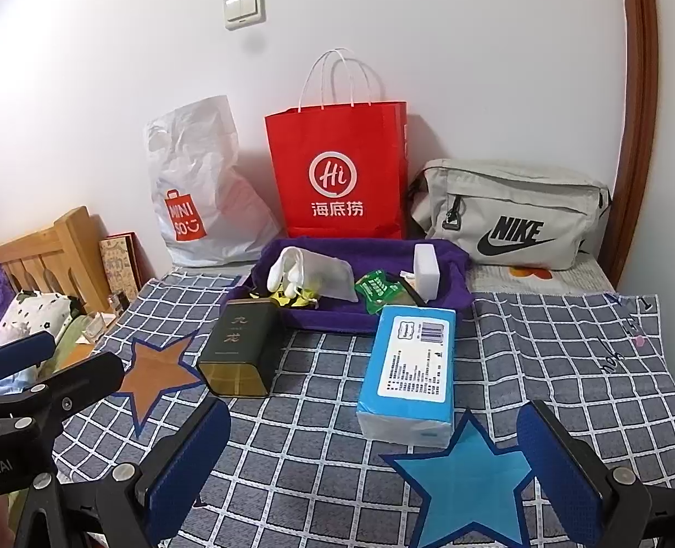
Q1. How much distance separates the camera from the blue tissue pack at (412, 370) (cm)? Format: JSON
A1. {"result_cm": 32.1}

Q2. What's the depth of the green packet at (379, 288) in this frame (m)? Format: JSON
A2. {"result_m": 0.490}

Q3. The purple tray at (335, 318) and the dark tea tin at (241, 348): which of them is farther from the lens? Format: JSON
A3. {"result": "purple tray"}

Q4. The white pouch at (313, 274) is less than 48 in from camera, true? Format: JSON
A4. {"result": true}

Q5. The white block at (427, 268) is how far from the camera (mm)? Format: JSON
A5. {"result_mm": 474}

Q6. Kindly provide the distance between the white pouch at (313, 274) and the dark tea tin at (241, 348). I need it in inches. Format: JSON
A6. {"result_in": 6.8}

